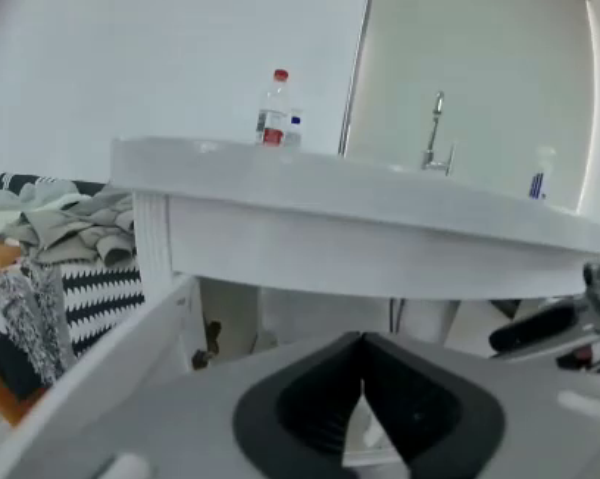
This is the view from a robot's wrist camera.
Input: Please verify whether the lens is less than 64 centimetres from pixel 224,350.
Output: Yes.
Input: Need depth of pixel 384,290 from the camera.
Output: 0.227 metres.
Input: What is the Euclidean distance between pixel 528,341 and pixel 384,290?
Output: 0.166 metres.
